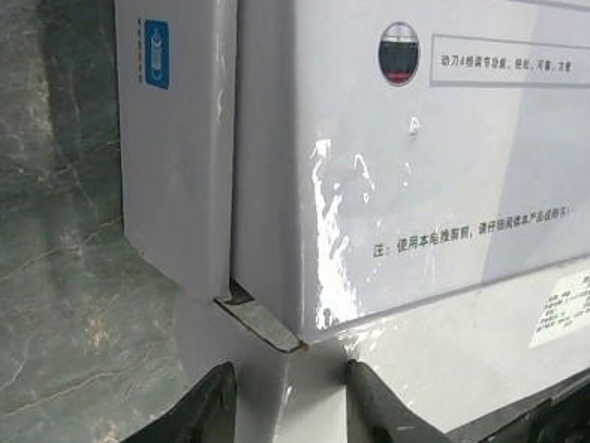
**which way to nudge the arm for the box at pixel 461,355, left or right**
Right

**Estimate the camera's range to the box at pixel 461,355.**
17.9 centimetres

